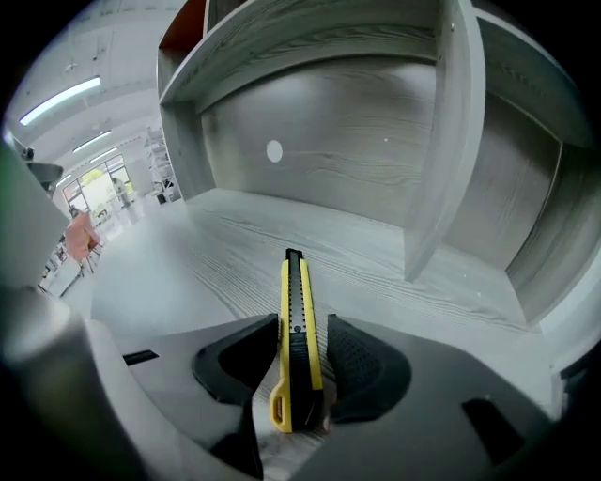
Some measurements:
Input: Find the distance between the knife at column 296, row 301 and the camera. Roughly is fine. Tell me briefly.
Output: Looks like 12 cm.
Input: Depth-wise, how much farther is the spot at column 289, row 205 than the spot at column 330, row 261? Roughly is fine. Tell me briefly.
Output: By about 14 cm.
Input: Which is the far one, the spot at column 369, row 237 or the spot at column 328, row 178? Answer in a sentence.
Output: The spot at column 328, row 178 sits farther back.
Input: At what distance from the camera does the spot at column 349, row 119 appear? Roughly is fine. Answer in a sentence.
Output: It's about 18 cm away.
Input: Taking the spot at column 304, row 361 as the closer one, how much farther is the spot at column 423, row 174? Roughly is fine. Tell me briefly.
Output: Approximately 7 cm.
